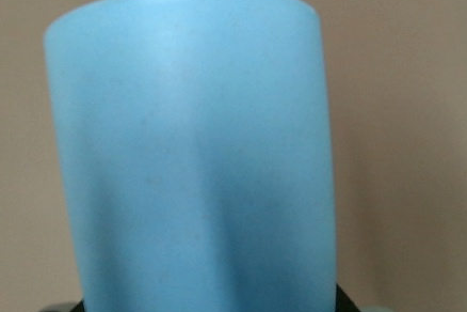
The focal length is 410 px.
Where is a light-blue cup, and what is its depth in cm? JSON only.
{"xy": [189, 100], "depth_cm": 8.2}
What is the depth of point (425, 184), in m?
0.444
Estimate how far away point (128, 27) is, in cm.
8.2
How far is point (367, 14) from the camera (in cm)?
46.4
